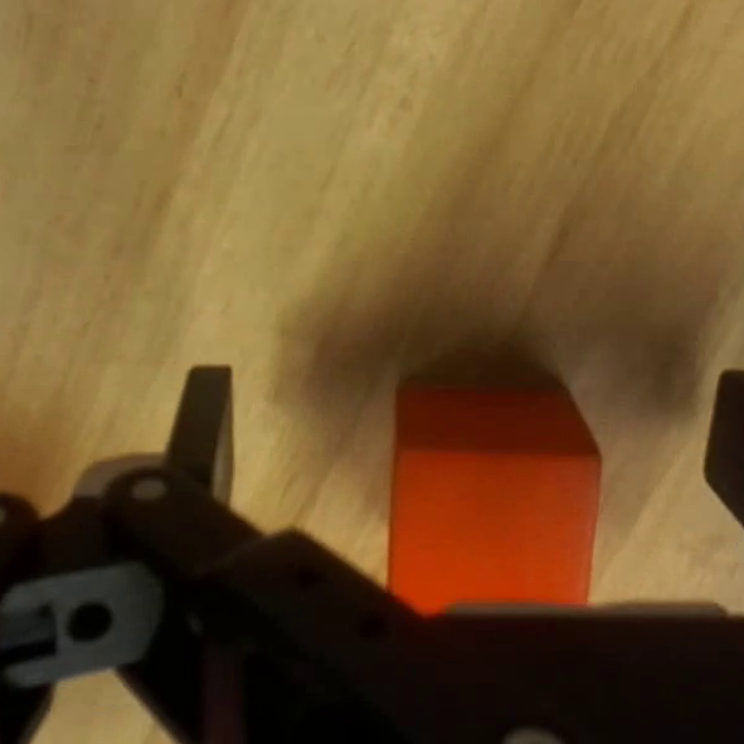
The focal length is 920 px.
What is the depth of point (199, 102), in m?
0.164
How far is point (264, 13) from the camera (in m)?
0.159
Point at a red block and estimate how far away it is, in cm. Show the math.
Pixel: (495, 523)
Edge pixels: (393, 499), (598, 499)
Size in the image = 598 − 393 = 205 px
Real size ≈ 3.3 cm
Depth = focal length × real size / size in the image = 920 × 3.3 / 205 = 14.8 cm
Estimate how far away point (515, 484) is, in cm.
14.8
